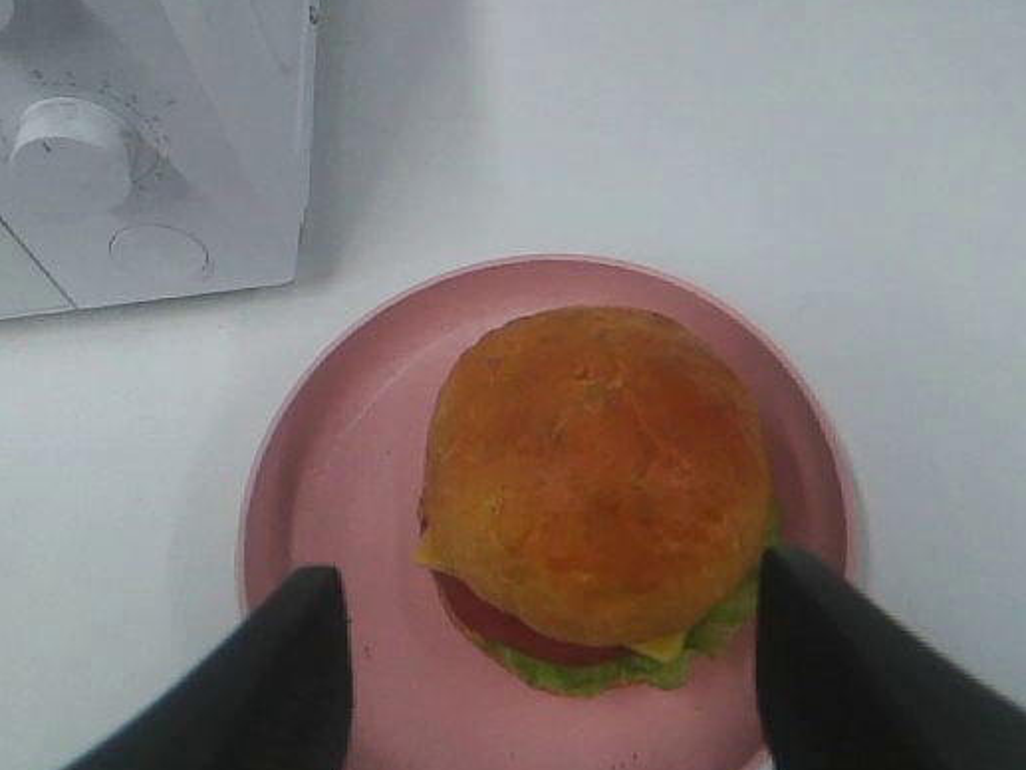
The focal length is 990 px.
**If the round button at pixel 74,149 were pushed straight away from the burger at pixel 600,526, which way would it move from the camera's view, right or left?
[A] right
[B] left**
[B]

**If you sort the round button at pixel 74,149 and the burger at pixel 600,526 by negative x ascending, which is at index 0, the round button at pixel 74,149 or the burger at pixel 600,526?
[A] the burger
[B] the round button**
[A]

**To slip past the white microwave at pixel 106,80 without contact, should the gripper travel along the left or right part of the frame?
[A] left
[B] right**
[B]

